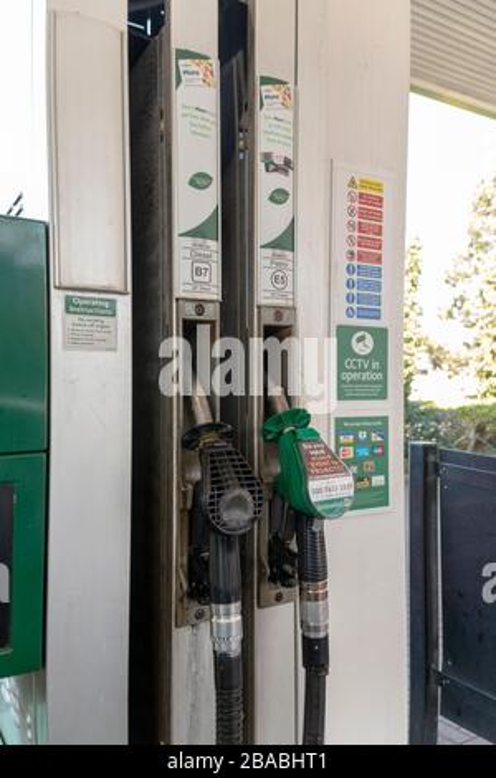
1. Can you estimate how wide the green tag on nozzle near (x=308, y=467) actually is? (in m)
~0.142m
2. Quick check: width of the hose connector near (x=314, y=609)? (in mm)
~62mm
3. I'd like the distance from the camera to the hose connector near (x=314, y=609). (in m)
~2.024m
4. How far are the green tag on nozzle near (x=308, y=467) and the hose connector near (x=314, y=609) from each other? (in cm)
~31.8cm
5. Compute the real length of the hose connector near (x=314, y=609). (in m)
~0.119m
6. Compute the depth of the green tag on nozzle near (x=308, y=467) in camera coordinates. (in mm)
~1978mm
